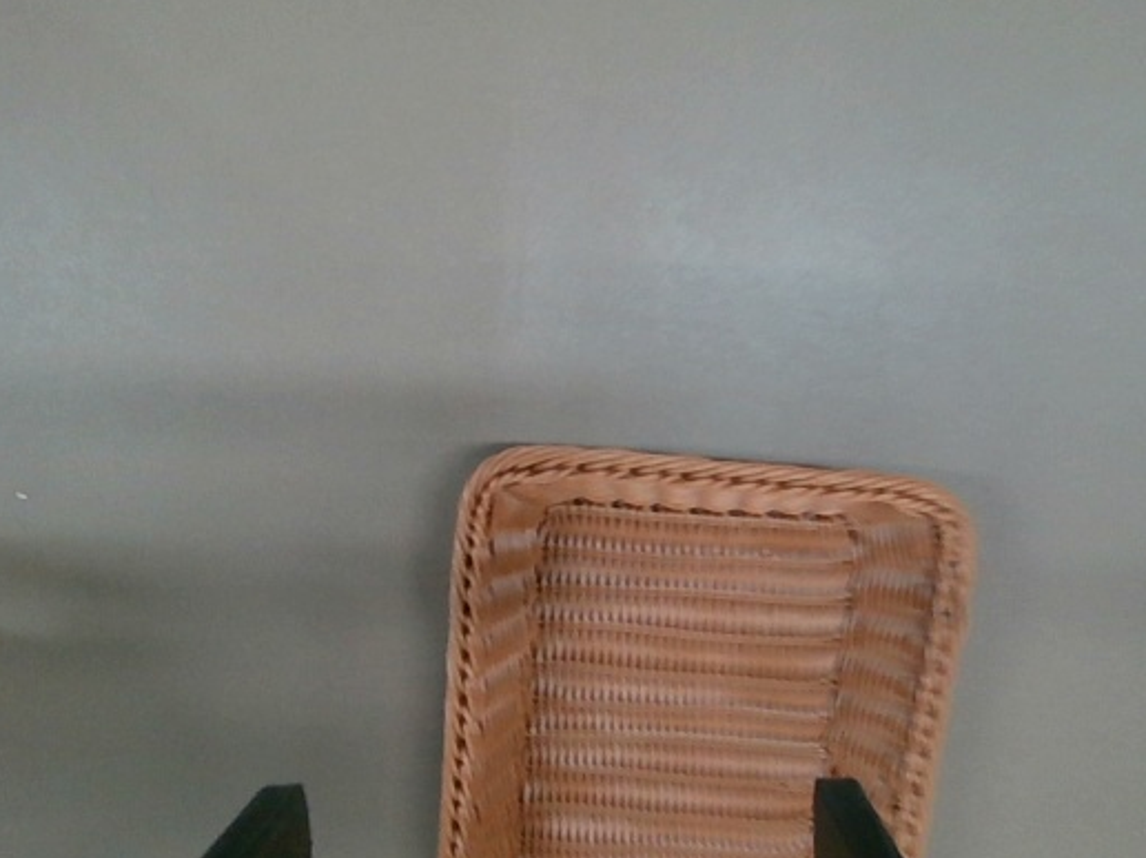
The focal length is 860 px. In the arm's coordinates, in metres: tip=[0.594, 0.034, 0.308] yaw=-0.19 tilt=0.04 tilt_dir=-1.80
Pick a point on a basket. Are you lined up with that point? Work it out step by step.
Basket: at (690, 637)
Where the gripper would land: (593, 510)
Gap right in the image ≈ 0.052 m
Gap up in the image ≈ -0.073 m
Image right, in the arm's axes = (cos(yaw), sin(yaw)) = (cos(-0.19), sin(-0.19)) = (0.982, -0.189)
Image up, in the arm's axes = (-sin(yaw), cos(yaw)) = (0.189, 0.982)
Move = gap right * image right + gap up * image up = 0.052 * (0.982, -0.189) + (-0.073) * (0.189, 0.982) = (0.037, -0.082) m
New position = tip + move = (0.594, 0.034) + (0.037, -0.082) = (0.631, -0.048) m
Distance to move = sqrt(0.037^2 + (-0.082)^2) = 0.090 m
Lined up (within 0.02 m)? 0.090 >= 0.02, so no
